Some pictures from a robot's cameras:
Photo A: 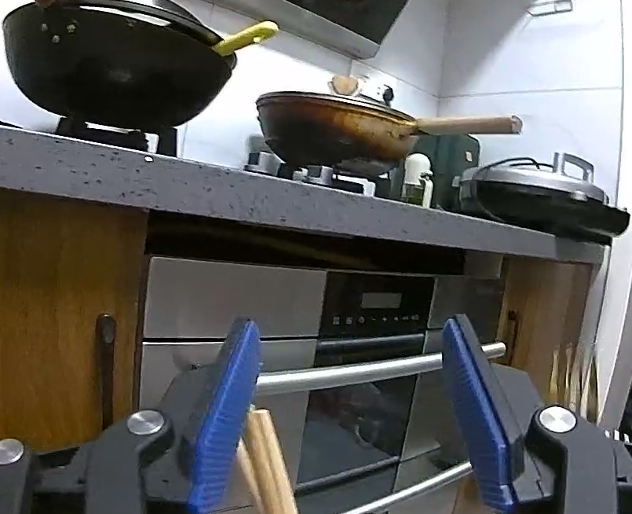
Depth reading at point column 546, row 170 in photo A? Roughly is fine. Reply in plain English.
It's about 86 centimetres away.
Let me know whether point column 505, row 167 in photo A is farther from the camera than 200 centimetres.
no
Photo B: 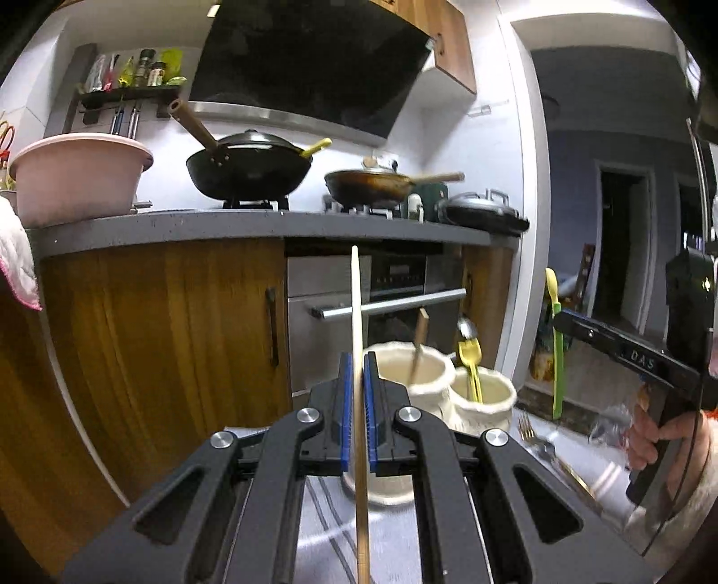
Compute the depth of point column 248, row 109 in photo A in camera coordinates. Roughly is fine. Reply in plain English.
About 105 centimetres from the camera.
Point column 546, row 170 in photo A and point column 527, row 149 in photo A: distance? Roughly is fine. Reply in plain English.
That's roughly 36 centimetres.
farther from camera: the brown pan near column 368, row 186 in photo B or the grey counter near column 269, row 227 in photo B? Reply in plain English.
The brown pan is the more distant one.
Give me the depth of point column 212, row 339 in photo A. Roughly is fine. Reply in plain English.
45 centimetres or so.
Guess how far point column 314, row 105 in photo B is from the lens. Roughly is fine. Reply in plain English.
Roughly 89 centimetres.
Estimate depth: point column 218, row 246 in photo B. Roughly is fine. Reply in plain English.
Maybe 41 centimetres.
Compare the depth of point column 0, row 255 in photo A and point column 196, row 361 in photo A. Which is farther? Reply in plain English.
Point column 196, row 361 in photo A sits farther back.
